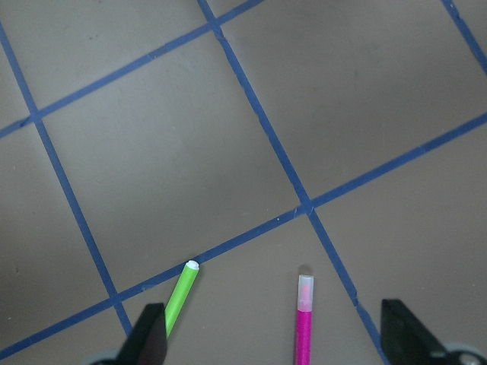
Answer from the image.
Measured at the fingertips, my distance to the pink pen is 224 mm.
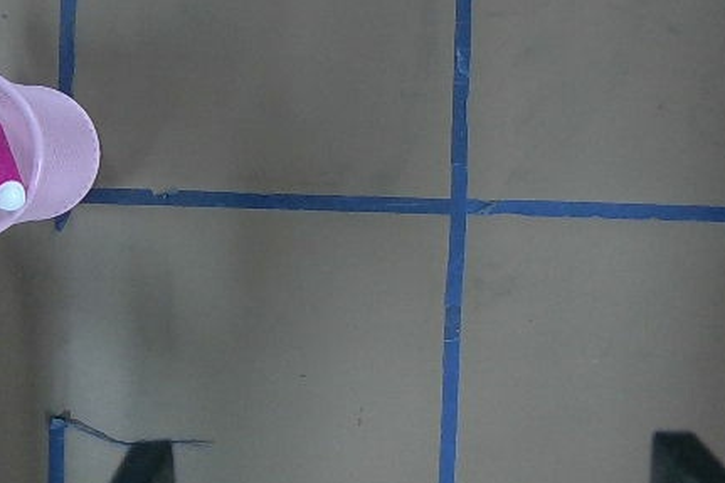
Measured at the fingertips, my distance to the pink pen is 299 mm.
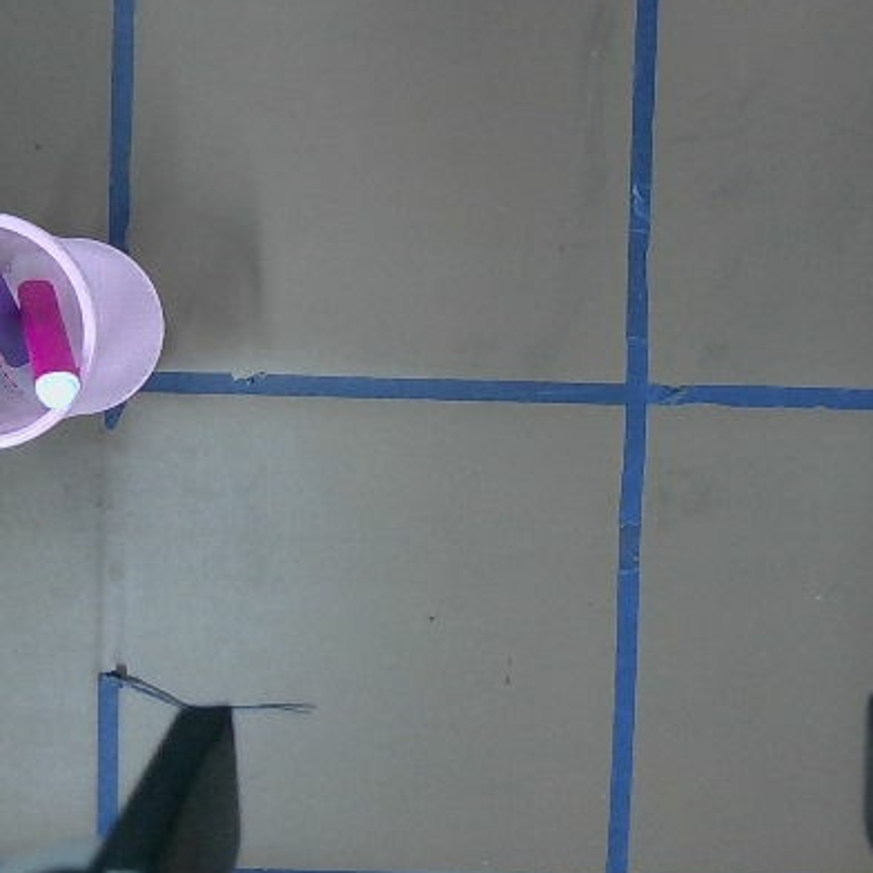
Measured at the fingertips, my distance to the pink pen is 285 mm.
